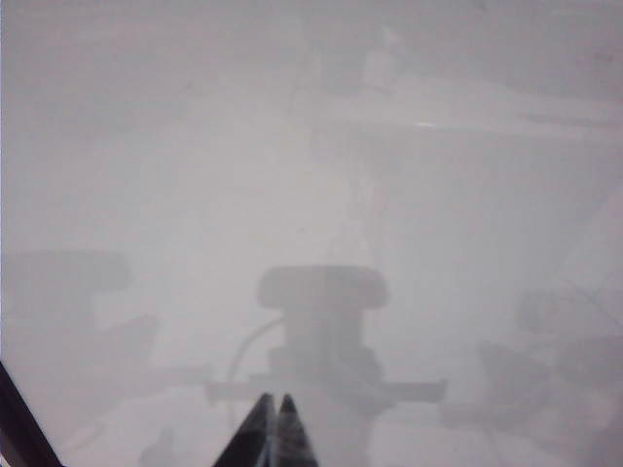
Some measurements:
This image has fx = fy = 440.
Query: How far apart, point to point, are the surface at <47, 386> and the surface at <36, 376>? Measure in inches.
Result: About 0.4 in
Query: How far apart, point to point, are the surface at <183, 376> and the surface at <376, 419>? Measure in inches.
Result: About 5.2 in
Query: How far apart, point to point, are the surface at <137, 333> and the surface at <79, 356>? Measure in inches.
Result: About 1.7 in
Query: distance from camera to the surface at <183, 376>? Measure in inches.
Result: About 11.4 in
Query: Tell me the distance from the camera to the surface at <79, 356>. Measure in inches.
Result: About 11.2 in
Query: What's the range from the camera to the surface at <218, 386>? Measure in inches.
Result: About 11.5 in
